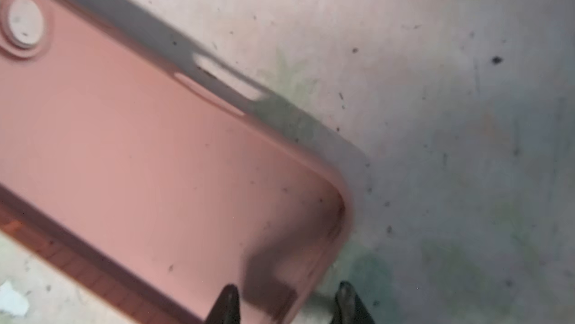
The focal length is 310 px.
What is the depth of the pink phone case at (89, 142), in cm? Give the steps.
Physical span ~ 7.5 cm
Edge pixels: (24, 245), (147, 52)
Apparent span = sqrt((147 - 24)**2 + (245 - 52)**2) = 229 px
Distance from the camera = focal length * physical span / apparent span = 310 * 7.5 / 229 = 10.2 cm
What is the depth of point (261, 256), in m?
0.101
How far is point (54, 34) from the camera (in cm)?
9.8
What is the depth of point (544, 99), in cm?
8.4
